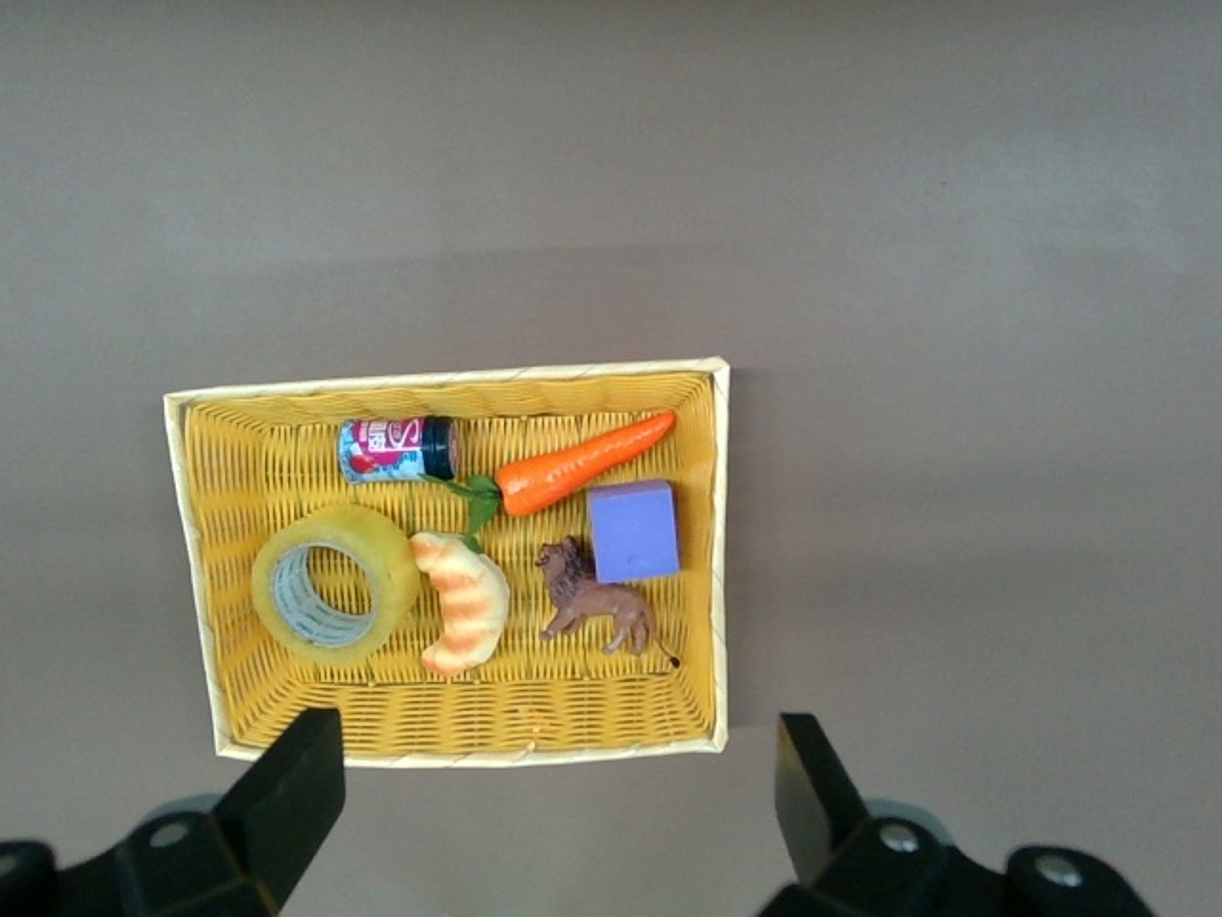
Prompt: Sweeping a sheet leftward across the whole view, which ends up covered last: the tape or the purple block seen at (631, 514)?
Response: the tape

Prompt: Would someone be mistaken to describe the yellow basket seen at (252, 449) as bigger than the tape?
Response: no

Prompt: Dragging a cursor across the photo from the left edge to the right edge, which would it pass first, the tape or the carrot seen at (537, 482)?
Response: the tape

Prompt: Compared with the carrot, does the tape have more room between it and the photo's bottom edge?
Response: no

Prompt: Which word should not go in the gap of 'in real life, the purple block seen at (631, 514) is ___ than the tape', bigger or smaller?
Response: bigger

